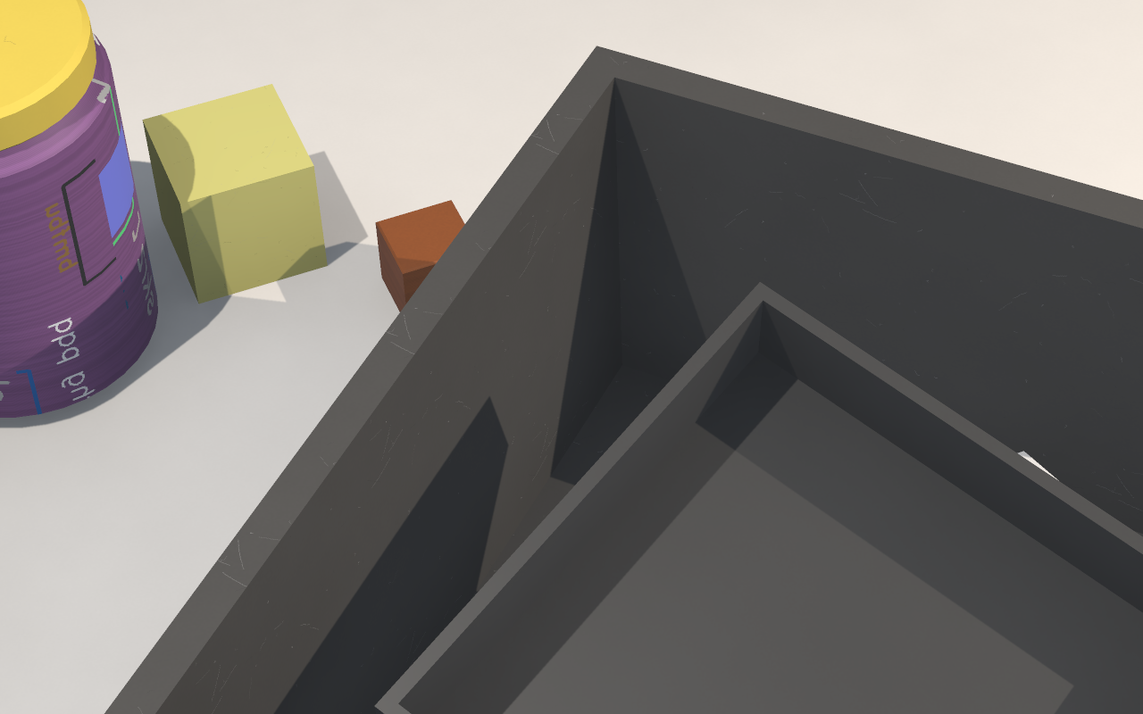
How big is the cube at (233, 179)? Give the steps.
True span ≈ 6.2 cm
Edges: (212, 101), (263, 284)
Apparent span = √((263 - 212)² + (284 - 101)²) = 190 px
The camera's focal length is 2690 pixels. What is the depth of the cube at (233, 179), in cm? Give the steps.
Depth = focal length × true span / apparent span = 2690 × 6.2 / 190 = 87.8 cm
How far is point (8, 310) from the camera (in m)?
0.799
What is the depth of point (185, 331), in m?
0.864
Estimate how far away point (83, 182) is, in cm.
78.6
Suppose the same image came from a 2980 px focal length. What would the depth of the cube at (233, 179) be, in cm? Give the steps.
Depth = focal length × true span / apparent span = 2980 × 6.2 / 190 = 97.2 cm
